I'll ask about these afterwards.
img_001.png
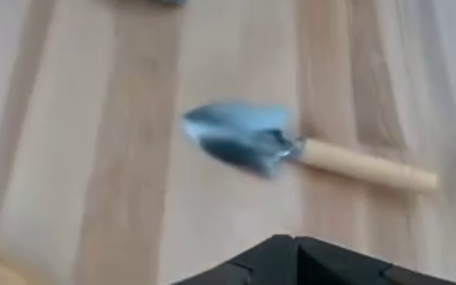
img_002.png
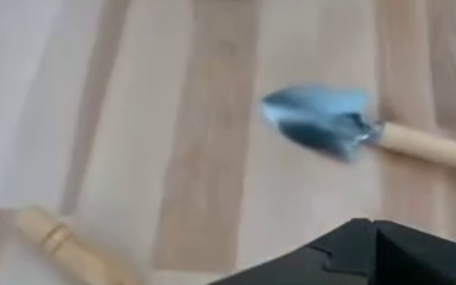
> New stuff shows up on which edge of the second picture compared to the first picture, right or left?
left
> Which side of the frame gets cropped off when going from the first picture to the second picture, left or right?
right
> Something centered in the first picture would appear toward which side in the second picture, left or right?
right
